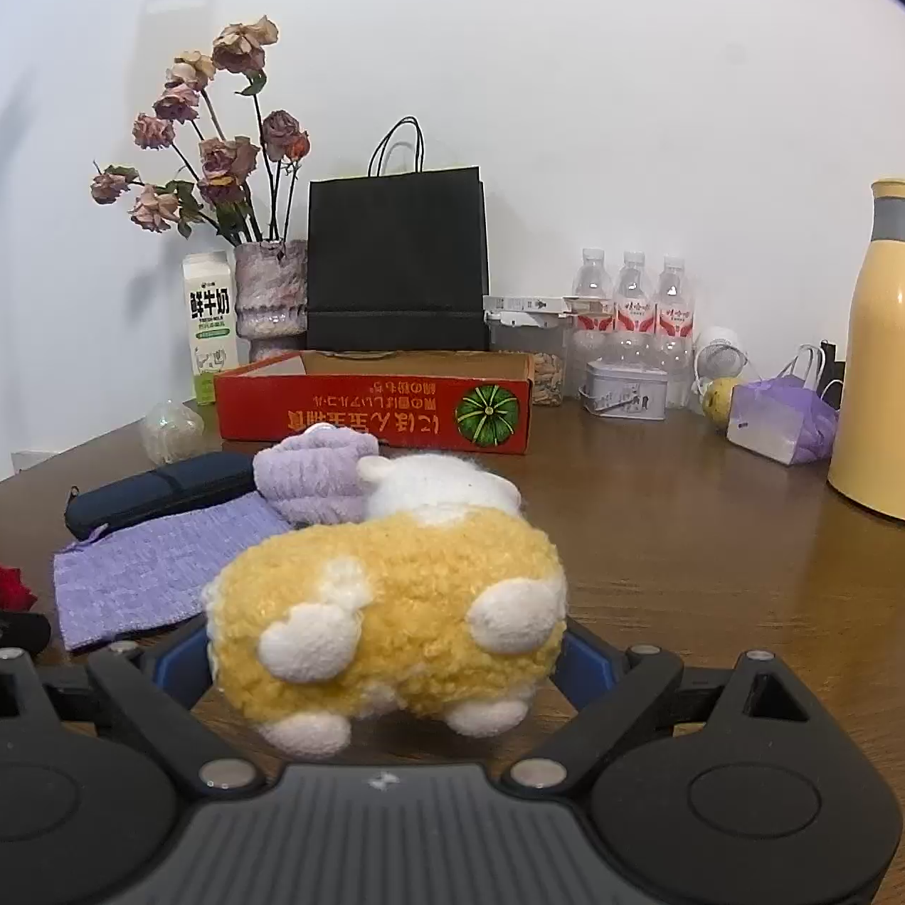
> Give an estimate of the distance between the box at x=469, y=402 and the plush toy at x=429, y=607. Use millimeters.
389
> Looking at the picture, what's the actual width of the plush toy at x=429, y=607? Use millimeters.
78
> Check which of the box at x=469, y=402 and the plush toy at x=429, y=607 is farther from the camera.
box
